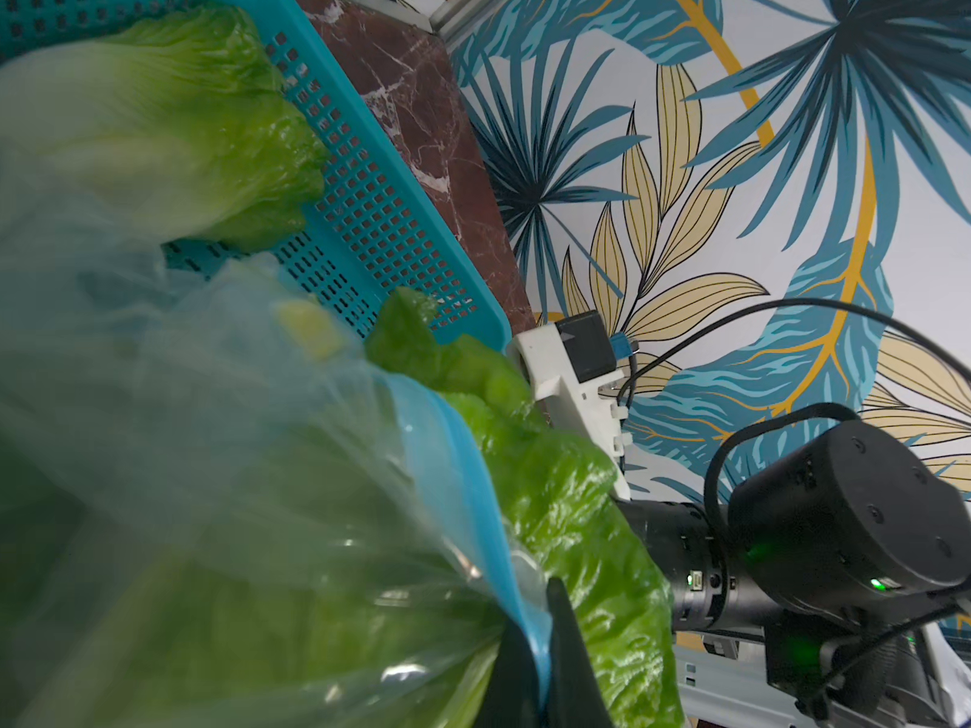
The teal basket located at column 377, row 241 — how much sideways and how much up or down to line up?
157 mm left, 8 mm up
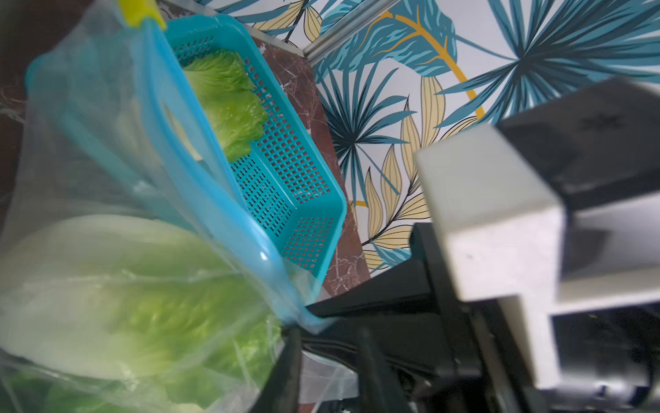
The cabbage located at column 216, row 75 — how much sideways and how much up or down to line up?
149 mm left, 94 mm up
